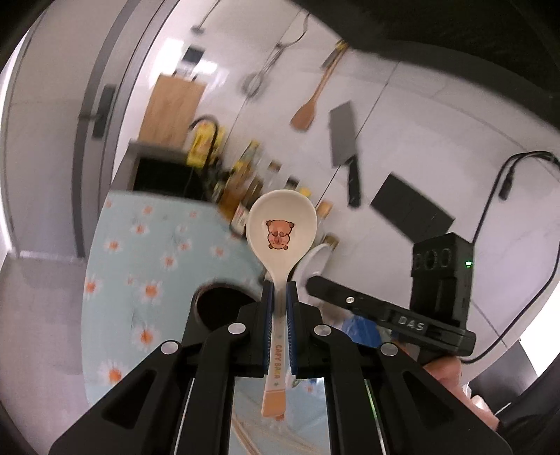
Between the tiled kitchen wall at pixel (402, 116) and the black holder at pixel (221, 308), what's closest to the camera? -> black holder
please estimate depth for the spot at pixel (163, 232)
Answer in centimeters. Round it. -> 52
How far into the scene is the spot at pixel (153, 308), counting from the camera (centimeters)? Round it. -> 34
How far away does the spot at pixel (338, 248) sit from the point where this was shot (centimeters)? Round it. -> 50
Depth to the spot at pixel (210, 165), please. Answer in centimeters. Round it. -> 100
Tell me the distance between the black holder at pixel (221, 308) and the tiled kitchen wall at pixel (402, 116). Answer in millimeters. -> 524
